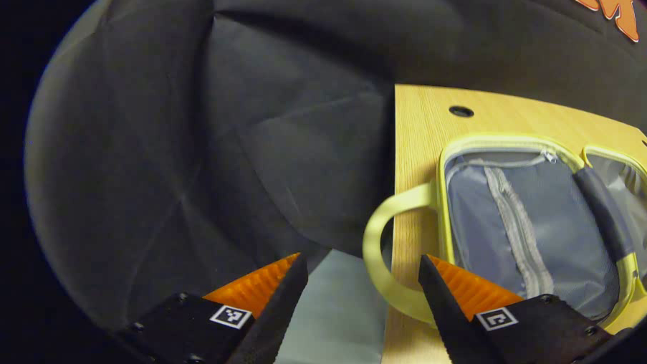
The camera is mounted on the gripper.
Question: Which object, the spot at pixel 455,198 or the spot at pixel 224,208, has more distance to the camera? Answer in JSON.
Answer: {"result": "spot at pixel 224,208"}

Question: At what distance from the camera does the spot at pixel 195,183 appear in centimeters? Answer in JSON.
Answer: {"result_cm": 46.2}

Question: How far would I have to move to get from the spot at pixel 355,34 to the spot at pixel 526,132 in a straight line in centimeters? Answer in JSON.
Answer: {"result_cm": 45.4}

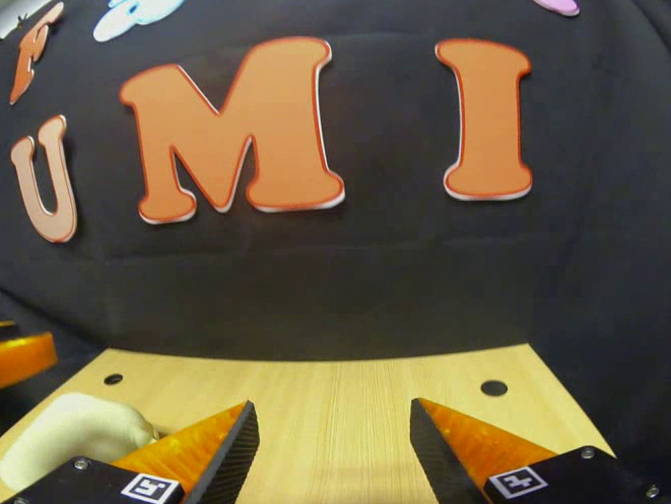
Question: Which object, the spot at pixel 477,310 or the wooden table seen at 331,500, has more distance to the camera? Answer in JSON.
Answer: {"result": "spot at pixel 477,310"}

Question: At what distance from the camera does the spot at pixel 507,301 appear in centimeters? Answer in JSON.
Answer: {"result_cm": 56.2}

Question: How far would I have to move to get from the spot at pixel 53,249 to the wooden table seen at 331,500 in a straight line in centimeters? Answer in JSON.
Answer: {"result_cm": 78.5}

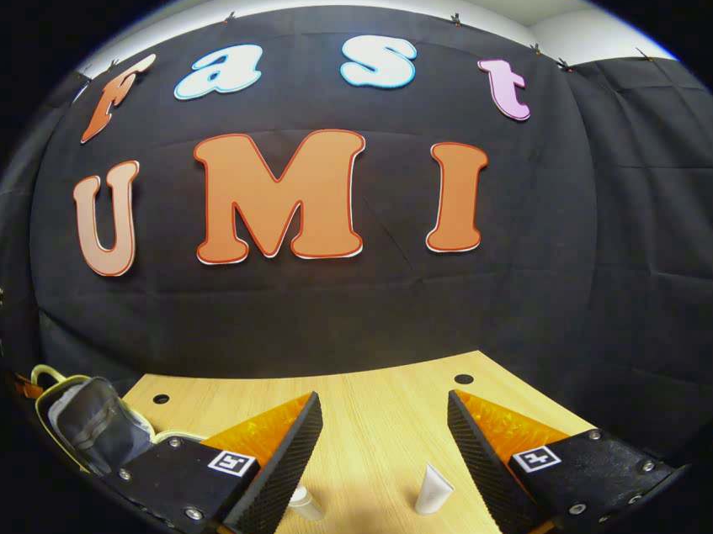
Question: Which object, the table seen at 385,404 or the spot at pixel 187,135, has more distance to the camera? Answer in JSON.
Answer: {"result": "table seen at 385,404"}

Question: At what distance from the camera does the spot at pixel 324,454 appear in centimeters? Answer in JSON.
Answer: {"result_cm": 38.7}

Question: How far would I have to move to get from the table seen at 385,404 to the spot at pixel 324,454 in a straight line in centimeters? Answer in JSON.
Answer: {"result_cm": 20.5}

